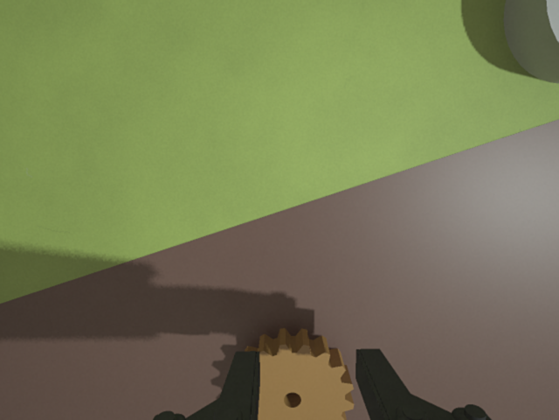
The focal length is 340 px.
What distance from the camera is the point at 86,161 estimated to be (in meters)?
0.126

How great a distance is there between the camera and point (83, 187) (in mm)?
128

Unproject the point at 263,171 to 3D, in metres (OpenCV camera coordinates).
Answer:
(-0.006, -0.014, 0.126)

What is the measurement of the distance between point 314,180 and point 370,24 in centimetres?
5.6

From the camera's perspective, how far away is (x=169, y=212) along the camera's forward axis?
12.9 cm

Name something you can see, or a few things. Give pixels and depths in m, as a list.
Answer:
- gear (302,377): 0.130 m

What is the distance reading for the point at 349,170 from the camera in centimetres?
12.6

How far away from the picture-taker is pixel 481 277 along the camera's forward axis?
0.439ft

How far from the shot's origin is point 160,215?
5.11 inches

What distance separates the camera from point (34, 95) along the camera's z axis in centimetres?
12.2

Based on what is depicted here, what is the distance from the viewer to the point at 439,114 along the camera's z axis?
12.2 centimetres

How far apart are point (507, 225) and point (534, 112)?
4.2cm

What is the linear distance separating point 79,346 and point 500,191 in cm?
17.8

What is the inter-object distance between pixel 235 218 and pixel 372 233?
53 millimetres

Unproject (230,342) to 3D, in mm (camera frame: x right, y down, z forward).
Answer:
(-20, 54, 140)

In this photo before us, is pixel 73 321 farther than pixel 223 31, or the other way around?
pixel 73 321
